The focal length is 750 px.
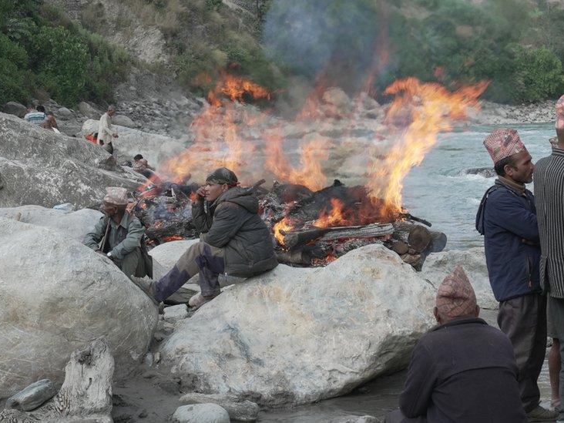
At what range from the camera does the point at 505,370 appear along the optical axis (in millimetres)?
3022

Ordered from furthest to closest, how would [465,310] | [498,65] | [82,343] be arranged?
[498,65], [82,343], [465,310]

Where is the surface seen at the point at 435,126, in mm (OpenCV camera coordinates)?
(2961, -1633, 14395)

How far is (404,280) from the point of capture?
19.3 feet

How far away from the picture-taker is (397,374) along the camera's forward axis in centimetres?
591

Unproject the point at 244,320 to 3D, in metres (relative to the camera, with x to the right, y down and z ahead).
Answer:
(-0.29, 0.85, 5.89)

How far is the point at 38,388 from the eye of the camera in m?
4.78

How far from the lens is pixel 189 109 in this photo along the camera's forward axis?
126 ft

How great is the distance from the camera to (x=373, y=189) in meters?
11.9

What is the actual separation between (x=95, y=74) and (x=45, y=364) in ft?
111

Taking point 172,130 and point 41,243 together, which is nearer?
point 41,243

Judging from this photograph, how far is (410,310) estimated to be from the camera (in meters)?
5.64

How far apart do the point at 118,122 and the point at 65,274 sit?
2780cm

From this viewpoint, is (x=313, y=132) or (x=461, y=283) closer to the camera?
(x=461, y=283)

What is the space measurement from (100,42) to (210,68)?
606 centimetres

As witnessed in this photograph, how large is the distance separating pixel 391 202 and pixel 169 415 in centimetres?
730

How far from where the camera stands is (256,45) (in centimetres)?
3173

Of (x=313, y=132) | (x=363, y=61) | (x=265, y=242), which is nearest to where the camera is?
(x=265, y=242)

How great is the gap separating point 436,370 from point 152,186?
35.9 feet

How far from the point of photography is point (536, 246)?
4.53m

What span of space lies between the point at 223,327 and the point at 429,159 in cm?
2433

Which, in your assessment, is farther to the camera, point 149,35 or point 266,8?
point 149,35

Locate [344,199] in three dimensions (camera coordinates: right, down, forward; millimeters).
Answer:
(955, -190, 11543)
